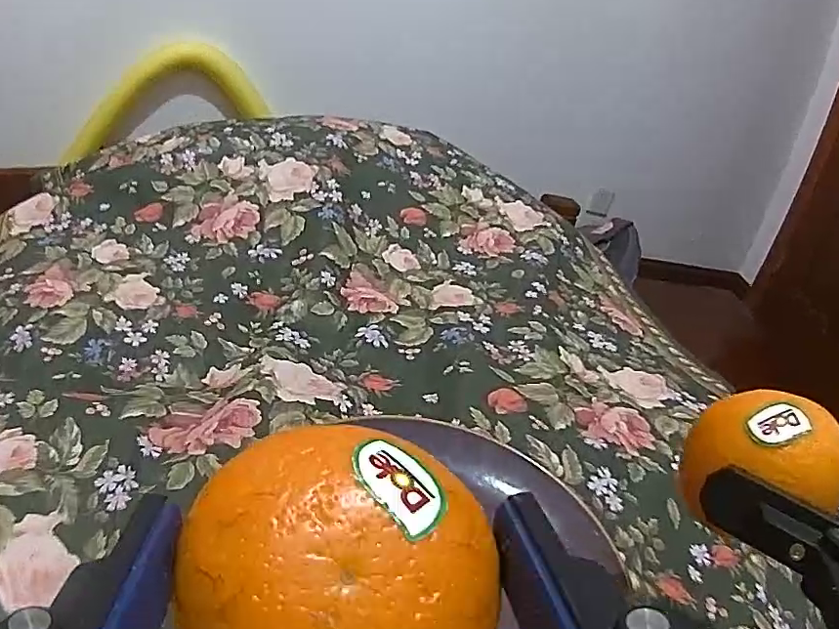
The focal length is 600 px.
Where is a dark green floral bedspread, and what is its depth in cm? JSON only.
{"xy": [201, 291], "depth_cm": 45.6}
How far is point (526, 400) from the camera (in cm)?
36.8
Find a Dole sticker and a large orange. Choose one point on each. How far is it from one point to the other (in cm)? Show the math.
Dole sticker: at (397, 481), depth ≈ 10.4 cm
Large orange: at (337, 600), depth ≈ 8.9 cm
Gap across the image ≈ 1.9 cm
Depth gap = 10.4 − 8.9 = 1.5 cm
Straight-line distance = √(gap across the image² + depth gap²) = √(1.9² + 1.5²) = 2.4 cm
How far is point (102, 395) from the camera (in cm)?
33.0
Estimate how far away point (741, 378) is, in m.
1.653
